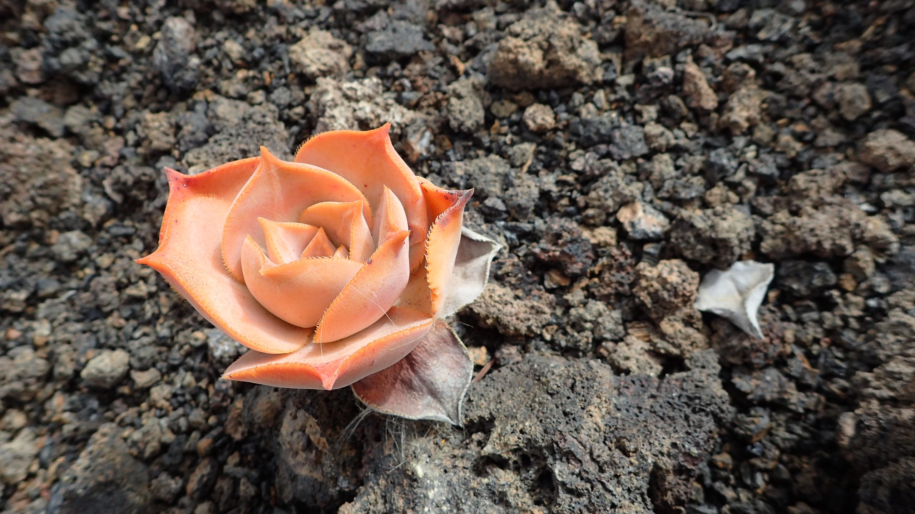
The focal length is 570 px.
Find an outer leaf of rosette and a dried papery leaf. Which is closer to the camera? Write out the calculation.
Outer leaf of rosette: pixel (337, 355), depth ≈ 12.1 cm
Dried papery leaf: pixel (423, 381), depth ≈ 14.1 cm
Compare the depths: 12.1 < 14.1
Closer: outer leaf of rosette
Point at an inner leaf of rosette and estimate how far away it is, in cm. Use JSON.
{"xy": [330, 267], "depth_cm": 12.2}
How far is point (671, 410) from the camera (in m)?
0.146
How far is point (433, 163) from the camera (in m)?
0.190
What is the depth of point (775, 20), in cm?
18.1
